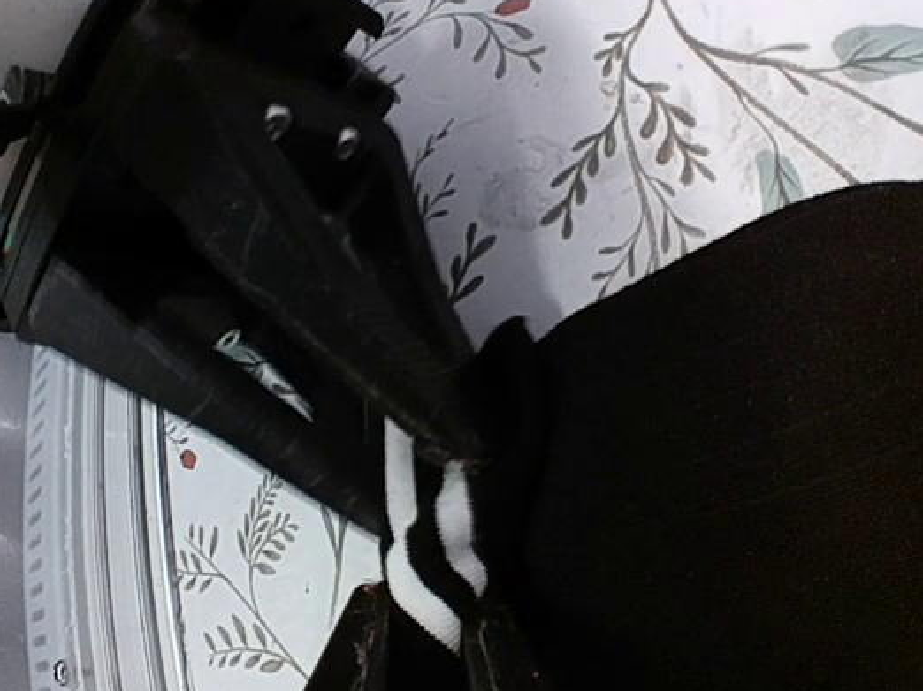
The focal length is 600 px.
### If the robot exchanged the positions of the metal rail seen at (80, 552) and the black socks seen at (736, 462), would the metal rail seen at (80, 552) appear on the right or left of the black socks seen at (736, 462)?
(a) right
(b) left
(a) right

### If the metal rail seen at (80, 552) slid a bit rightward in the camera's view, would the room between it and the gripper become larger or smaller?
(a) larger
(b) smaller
(b) smaller

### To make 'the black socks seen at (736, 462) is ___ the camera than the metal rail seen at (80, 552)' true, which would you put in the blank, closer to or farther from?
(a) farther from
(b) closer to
(b) closer to

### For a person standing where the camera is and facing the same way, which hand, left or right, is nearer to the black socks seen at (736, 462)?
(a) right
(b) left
(a) right

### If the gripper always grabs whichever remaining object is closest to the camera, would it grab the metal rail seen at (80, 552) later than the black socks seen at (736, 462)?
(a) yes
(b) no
(a) yes

